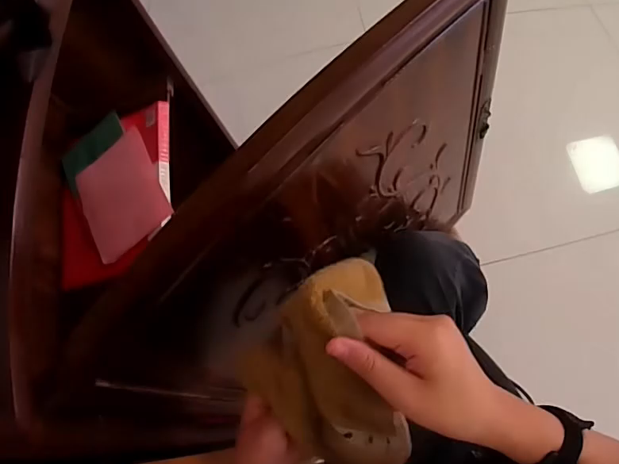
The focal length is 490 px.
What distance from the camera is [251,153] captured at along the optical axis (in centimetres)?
37.4

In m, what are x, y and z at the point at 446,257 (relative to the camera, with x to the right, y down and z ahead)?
(0.172, 0.033, 0.600)

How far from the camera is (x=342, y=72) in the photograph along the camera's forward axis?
1.280ft

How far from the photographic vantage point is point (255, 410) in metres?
0.36

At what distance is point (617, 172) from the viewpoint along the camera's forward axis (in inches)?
131.77

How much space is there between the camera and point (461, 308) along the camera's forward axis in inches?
22.68

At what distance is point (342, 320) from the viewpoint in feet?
0.98

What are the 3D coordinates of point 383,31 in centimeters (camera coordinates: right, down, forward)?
(6.0, -17.5, 39.7)

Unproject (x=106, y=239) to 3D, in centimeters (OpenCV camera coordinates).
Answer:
(-35.5, 1.0, 79.8)

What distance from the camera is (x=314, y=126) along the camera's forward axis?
39.3cm

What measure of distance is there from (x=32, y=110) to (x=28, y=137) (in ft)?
0.11

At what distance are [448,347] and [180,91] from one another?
0.80m

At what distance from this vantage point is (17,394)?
1.047 ft

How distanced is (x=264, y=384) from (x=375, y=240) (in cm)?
39.7

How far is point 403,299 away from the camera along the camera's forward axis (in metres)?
0.61
